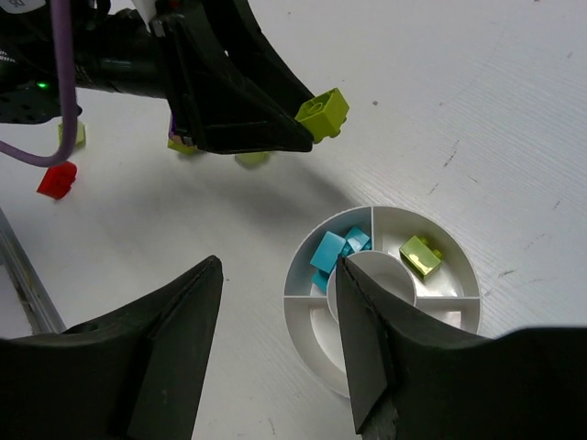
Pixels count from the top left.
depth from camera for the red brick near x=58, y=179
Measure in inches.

21.2 in.

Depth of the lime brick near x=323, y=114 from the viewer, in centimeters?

24.7 cm.

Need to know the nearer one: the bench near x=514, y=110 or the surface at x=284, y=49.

The bench near x=514, y=110.

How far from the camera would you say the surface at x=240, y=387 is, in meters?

0.381 m.

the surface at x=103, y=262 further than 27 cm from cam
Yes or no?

Yes.

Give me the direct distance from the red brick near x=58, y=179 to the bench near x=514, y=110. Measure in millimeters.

611 mm.

